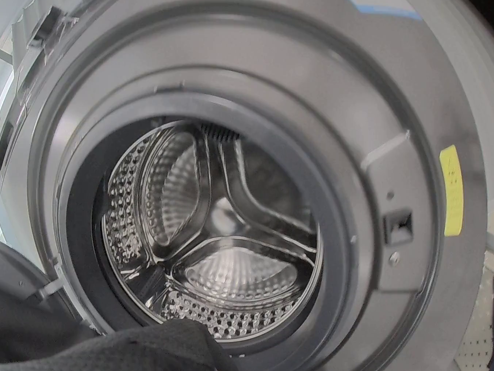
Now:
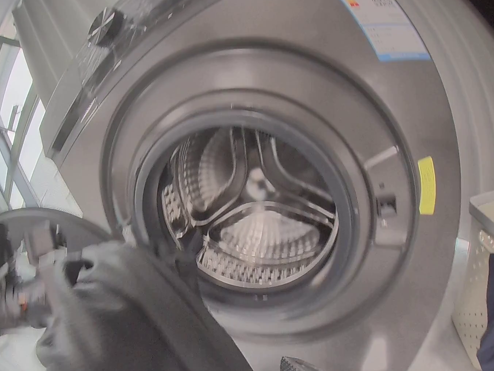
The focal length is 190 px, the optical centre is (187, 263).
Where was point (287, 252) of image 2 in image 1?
[261, 293]
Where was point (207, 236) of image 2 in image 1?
[170, 275]
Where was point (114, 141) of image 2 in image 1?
[43, 157]
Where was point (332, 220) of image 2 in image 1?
[312, 254]
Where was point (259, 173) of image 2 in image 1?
[226, 204]
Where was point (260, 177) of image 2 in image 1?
[228, 208]
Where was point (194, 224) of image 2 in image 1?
[156, 261]
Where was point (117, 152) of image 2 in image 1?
[46, 170]
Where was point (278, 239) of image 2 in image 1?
[250, 278]
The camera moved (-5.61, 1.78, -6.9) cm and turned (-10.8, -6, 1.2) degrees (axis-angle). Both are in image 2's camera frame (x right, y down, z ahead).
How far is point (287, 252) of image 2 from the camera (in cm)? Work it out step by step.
Match in image 1: (261, 293)
Lens distortion: too large to triangulate
Depth by eye ≈ 49.8 cm
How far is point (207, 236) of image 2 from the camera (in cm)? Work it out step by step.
Match in image 1: (170, 275)
Lens distortion: small
With the camera's turn undone = (170, 275) rotated by (10.8, 6, -1.2) degrees = (190, 239)
Shift in x = 190 - 207 = -17 px
Pixels from centre = 190 - 187 = 3 px
Depth = (focal length * move right - pixels from centre * move ahead) / shift = (190 * (-5.61) - 3 * (-6.9)) / (-17) = (-1065.9 - (-20.7)) / (-17) = -1045.2 / (-17) = 61.5 cm
